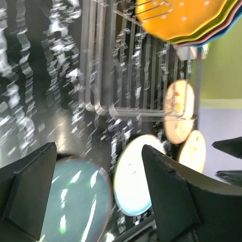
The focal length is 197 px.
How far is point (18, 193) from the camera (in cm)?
7.9
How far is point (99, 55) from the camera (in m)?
0.398
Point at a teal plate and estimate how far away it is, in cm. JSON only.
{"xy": [76, 201], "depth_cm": 38.7}
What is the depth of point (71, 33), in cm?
35.1
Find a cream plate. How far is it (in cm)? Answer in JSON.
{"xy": [134, 176], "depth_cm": 49.6}
